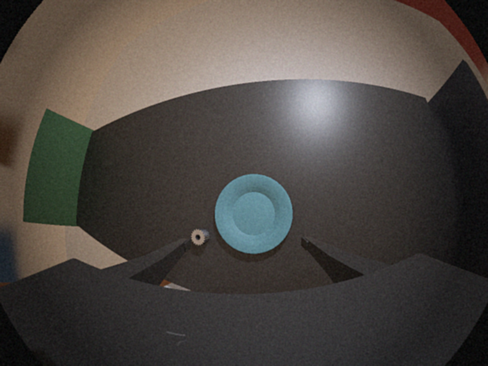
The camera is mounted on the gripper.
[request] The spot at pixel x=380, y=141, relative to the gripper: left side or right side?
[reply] Right
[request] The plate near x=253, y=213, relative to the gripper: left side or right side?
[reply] Right
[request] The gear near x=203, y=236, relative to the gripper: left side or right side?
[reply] Left
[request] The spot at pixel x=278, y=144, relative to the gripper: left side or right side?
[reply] Right
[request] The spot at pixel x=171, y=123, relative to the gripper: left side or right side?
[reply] Left
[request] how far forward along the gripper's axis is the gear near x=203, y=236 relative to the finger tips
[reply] 16.1 cm
